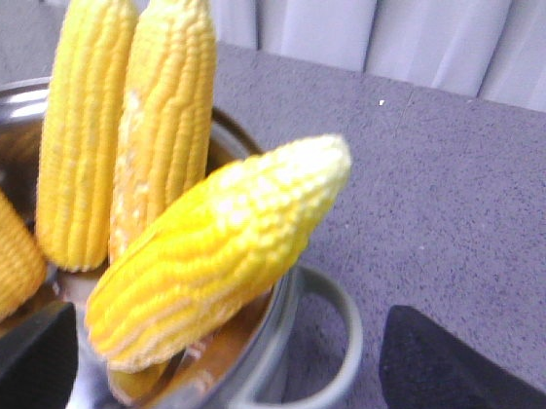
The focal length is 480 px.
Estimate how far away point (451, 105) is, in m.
0.530
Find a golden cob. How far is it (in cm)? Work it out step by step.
Location: (80, 127)
Endpoints: (43, 128), (116, 137)
Size in pixels = √((116 − 43)² + (137 − 128)²) = 74 px
True size ≈ 3.9 cm
Distance from the camera = focal length × true size ÷ size in pixels = 480 × 3.9 ÷ 74 = 25.3 cm
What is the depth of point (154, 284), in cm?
18.4
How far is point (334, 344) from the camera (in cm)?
33.4
